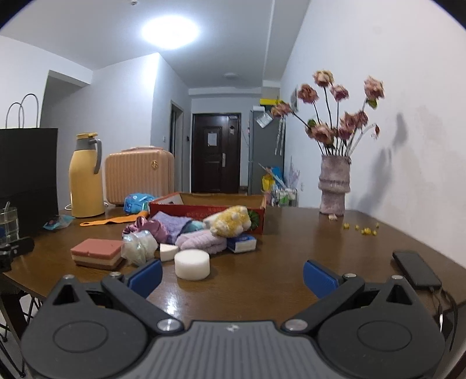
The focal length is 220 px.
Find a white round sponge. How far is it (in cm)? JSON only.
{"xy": [192, 264], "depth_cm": 32.9}
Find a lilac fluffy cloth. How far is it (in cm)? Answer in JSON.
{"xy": [201, 242], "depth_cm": 40.8}
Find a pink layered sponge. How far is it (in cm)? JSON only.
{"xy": [98, 252], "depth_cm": 33.0}
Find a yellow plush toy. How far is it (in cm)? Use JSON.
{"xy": [230, 224], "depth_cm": 42.8}
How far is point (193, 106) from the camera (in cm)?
477.6
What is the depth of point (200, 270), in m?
0.333
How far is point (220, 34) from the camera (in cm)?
222.5
